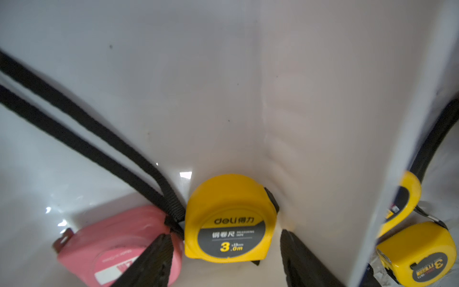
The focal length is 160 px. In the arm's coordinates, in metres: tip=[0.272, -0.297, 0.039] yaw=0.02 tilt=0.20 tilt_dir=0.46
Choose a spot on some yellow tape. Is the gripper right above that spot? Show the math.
Yellow tape: at (228, 221)
Going straight down, the gripper lands at: (227, 240)
Offset right in the picture ≈ 0.000 m
Offset up in the picture ≈ 0.019 m
Picture right, in the arm's axes = (cos(yaw), sin(yaw)) = (cos(0.02), sin(0.02)) = (1.000, 0.020)
Picture up, in the arm's axes = (-sin(yaw), cos(yaw)) = (-0.020, 1.000)
Move = offset right × picture right + offset up × picture up = 0.000 × (1.000, 0.020) + 0.019 × (-0.020, 1.000) = (0.000, 0.019) m
Goal = tip + move = (0.272, -0.297) + (0.000, 0.019) = (0.272, -0.278) m
Length of the move = √(0.000² + 0.019²) = 0.019 m
Lined up (within 0.02 m)? 0.019 < 0.02, so yes
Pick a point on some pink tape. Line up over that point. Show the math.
Pink tape: at (118, 243)
Going straight down, the gripper lands at: (227, 240)
Offset right in the picture ≈ -0.060 m
Offset up in the picture ≈ 0.003 m
Picture right, in the arm's axes = (cos(yaw), sin(yaw)) = (cos(0.02), sin(0.02)) = (1.000, 0.020)
Picture up, in the arm's axes = (-sin(yaw), cos(yaw)) = (-0.020, 1.000)
Move = offset right × picture right + offset up × picture up = -0.060 × (1.000, 0.020) + 0.003 × (-0.020, 1.000) = (-0.060, 0.002) m
Goal = tip + move = (0.272, -0.297) + (-0.060, 0.002) = (0.212, -0.295) m
Length of the move = √((-0.060)² + 0.002²) = 0.060 m
Lined up already (within 0.02 m)? 0.060 ≥ 0.02, so no
